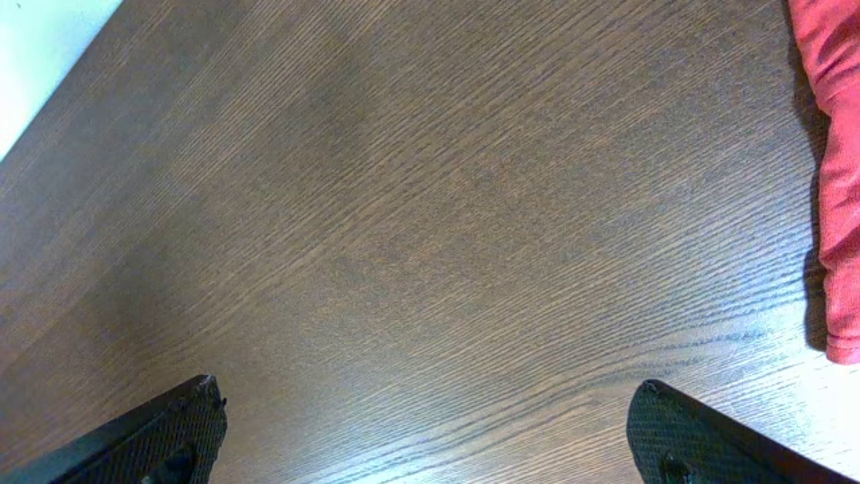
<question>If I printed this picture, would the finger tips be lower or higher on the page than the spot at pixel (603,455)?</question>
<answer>The finger tips are higher in the picture.</answer>
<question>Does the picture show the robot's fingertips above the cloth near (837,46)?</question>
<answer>No.</answer>
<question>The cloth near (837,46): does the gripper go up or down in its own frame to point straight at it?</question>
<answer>It's up in the gripper's frame.</answer>
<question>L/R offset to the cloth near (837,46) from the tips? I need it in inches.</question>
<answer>7.3 in right or so.</answer>
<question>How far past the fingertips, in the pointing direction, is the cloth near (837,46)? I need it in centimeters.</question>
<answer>It's 14.6 cm.</answer>
